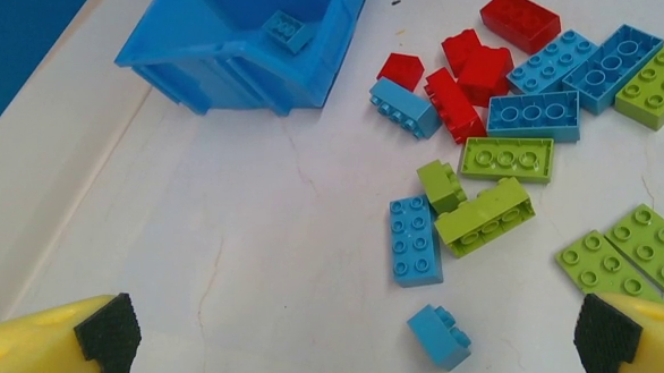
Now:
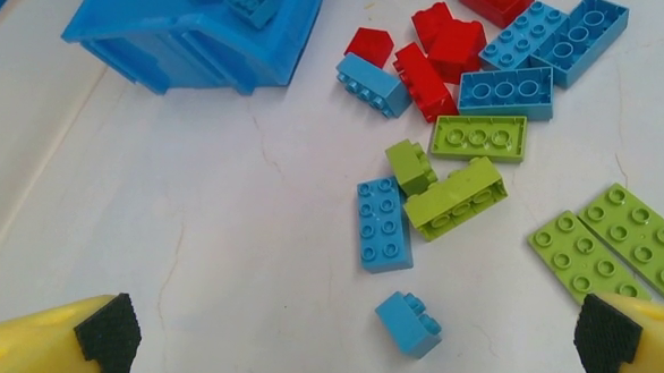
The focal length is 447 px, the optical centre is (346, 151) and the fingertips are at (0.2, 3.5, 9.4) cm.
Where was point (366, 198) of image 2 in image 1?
[398, 216]
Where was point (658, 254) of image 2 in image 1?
out of view
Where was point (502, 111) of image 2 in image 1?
[529, 133]
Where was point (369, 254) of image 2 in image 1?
[402, 269]
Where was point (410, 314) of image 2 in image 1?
[441, 327]
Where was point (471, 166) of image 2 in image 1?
[500, 185]
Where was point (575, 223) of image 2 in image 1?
[601, 242]
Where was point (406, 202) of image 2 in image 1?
[436, 219]
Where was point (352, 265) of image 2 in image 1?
[385, 279]
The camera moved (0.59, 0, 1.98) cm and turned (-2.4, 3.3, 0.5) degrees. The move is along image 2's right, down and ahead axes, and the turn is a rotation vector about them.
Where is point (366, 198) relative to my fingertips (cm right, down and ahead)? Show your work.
In image 1: (398, 216)
Lens distortion: small
Corrected for the turn = (398, 216) rotated by (2.4, -3.3, -0.5) degrees = (372, 196)
Shift in x = 372 − 366 = 6 px, too small to triangulate
Depth ≈ 32.7 cm
Right of the camera = (x − centre x) × depth / focal length = (366 − 346) × 32.7 / 447 = 1.5 cm
Down from the camera = (y − centre y) × depth / focal length = (198 − 151) × 32.7 / 447 = 3.4 cm
Offset = (right, down, depth) − fingertips = (1.5, 3.4, 32.7) − (0.2, 3.5, 9.4) = (1.3, -0.1, 23.3) cm
If I closed now, would that point be between the fingertips? no
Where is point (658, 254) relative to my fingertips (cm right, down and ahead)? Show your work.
In image 1: out of view, so can't triangulate
Depth ≈ 24.3 cm
Right of the camera ≈ 17.2 cm
Down from the camera ≈ 5.7 cm
Offset = (right, down, depth) − fingertips = (17.2, 5.7, 24.3) − (0.2, 3.5, 9.4) = (17.0, 2.2, 14.9) cm
If I closed now, would that point be between the fingertips? no
